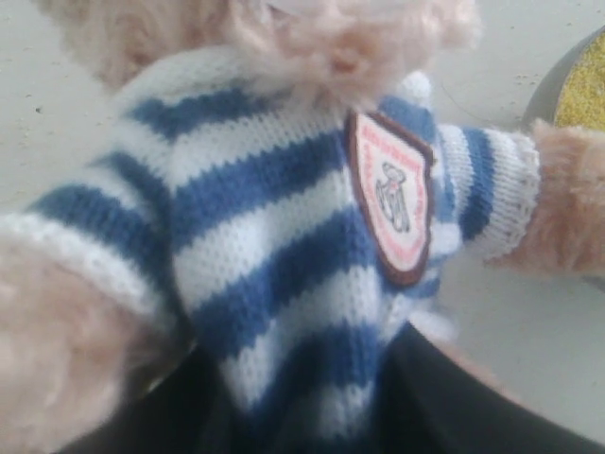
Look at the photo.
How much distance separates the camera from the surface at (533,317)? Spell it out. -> twenty-eight centimetres
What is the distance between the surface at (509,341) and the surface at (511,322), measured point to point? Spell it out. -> one centimetre
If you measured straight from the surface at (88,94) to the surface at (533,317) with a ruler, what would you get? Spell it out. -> twenty-nine centimetres
